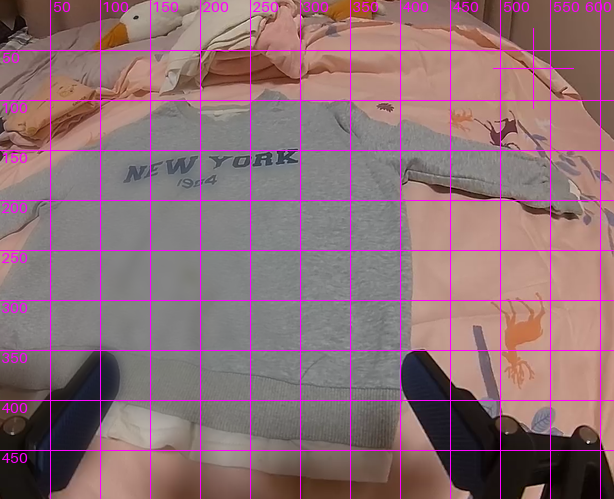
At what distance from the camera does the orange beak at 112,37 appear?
0.701 m.

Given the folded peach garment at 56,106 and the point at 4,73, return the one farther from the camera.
The point at 4,73.

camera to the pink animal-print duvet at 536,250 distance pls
0.289 m.

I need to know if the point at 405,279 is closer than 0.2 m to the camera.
No.

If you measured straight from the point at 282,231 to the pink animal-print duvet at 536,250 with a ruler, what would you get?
0.261 m.

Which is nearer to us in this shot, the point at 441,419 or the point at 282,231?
The point at 441,419.

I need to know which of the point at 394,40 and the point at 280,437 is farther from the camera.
The point at 394,40.

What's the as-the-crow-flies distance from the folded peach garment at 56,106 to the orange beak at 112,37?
0.411 m.

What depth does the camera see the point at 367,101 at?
0.488 m.

